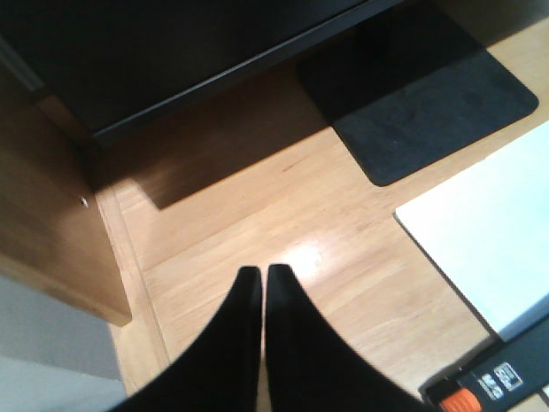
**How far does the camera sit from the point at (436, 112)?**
41.7 cm

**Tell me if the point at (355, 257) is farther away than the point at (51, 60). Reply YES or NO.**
YES

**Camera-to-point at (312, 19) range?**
27.5 cm

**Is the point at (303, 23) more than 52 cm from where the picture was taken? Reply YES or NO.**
NO

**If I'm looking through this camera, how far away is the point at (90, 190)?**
44.6 cm

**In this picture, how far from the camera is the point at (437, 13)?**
47.1 cm

